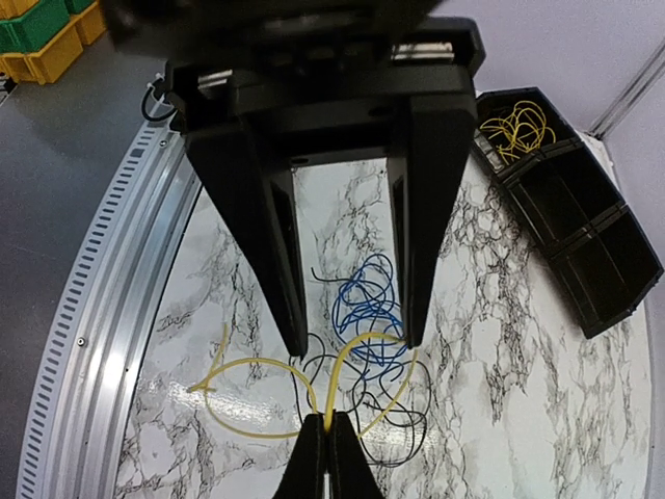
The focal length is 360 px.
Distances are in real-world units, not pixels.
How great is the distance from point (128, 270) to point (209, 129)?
0.34 metres

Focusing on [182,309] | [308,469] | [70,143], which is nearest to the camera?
[308,469]

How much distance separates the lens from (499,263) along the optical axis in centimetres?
42.2

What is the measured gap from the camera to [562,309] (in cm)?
40.5

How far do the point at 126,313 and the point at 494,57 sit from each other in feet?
2.38

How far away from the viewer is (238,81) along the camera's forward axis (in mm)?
92

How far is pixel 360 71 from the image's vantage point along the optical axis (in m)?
0.09

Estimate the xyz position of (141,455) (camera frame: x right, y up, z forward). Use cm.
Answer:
(-18.0, -20.6, 28.1)

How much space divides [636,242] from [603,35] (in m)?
0.40

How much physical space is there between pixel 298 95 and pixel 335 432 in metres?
0.09

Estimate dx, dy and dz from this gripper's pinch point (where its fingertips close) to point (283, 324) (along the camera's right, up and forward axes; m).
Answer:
(-0.014, 0.026, 0.021)

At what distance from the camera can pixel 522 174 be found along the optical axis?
42.2 cm

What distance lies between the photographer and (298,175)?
441 mm

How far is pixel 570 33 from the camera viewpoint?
46.8 cm

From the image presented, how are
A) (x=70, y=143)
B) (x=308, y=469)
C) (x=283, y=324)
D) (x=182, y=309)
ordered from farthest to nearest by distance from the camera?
(x=70, y=143) > (x=182, y=309) > (x=283, y=324) > (x=308, y=469)

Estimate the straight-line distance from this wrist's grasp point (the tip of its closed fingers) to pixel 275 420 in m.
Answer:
0.26

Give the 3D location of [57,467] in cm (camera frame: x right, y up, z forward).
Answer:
(-28.4, -23.5, 25.8)

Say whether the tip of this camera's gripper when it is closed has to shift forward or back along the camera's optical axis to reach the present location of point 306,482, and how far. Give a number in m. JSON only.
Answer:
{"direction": "back", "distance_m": 0.032}

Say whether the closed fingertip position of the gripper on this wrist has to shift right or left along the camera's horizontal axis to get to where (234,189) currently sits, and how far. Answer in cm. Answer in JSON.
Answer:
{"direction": "left", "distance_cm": 2.6}

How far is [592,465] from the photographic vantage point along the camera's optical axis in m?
0.31

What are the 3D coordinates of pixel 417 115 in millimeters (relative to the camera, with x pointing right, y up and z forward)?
(24, 34, 87)

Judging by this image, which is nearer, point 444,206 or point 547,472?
point 444,206

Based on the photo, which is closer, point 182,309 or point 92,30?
point 182,309

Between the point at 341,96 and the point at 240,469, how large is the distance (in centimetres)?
33.4

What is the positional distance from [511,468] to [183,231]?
46.6 centimetres

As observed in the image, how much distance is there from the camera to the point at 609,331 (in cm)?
39.8

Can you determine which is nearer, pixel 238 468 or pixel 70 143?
pixel 238 468
